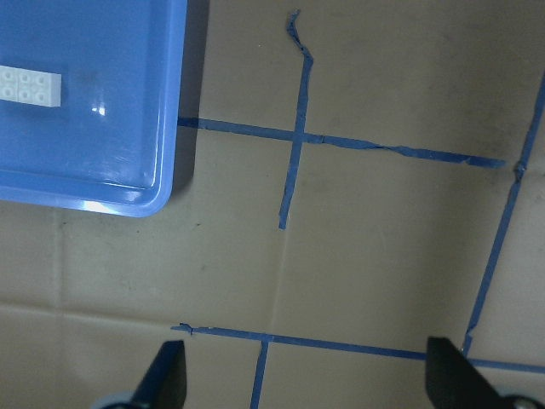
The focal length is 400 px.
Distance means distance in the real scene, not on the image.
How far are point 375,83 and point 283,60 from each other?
0.094 meters

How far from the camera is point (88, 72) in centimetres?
39.4

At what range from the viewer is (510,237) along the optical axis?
43.5 cm

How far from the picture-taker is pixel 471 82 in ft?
1.286

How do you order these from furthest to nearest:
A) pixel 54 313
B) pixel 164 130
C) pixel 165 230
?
1. pixel 54 313
2. pixel 165 230
3. pixel 164 130

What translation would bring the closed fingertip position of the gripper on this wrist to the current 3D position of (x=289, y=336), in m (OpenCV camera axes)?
(0.007, 0.099, 0.311)

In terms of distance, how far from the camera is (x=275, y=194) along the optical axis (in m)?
0.425

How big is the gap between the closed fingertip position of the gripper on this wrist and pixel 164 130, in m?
0.278

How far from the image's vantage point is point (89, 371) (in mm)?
488

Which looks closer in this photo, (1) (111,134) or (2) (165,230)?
(1) (111,134)

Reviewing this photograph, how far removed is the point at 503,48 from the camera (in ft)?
1.257

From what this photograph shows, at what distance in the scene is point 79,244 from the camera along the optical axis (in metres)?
0.443

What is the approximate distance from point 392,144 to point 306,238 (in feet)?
0.440

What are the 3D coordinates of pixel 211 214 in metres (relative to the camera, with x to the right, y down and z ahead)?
(-0.068, 0.011, 0.431)

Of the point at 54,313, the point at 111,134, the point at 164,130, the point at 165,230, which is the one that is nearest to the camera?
the point at 164,130

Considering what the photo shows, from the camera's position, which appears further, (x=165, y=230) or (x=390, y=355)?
(x=390, y=355)

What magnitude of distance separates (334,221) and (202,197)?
0.146 m

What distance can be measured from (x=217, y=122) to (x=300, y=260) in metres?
0.175

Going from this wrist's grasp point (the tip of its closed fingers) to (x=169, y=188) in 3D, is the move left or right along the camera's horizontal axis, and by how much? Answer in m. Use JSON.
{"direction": "left", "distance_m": 0.116}

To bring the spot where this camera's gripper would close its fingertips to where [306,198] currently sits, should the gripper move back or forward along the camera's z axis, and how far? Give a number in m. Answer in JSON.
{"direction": "forward", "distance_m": 0.266}

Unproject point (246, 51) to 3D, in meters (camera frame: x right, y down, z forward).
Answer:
(-0.027, -0.149, 0.387)

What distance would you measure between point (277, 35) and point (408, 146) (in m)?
0.173

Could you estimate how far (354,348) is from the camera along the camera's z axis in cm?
47.5

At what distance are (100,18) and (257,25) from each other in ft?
0.498

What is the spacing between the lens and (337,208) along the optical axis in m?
0.428

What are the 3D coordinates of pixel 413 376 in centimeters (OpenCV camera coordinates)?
(17.0, 21.0, 48.5)

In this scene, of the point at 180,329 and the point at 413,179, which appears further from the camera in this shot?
the point at 180,329
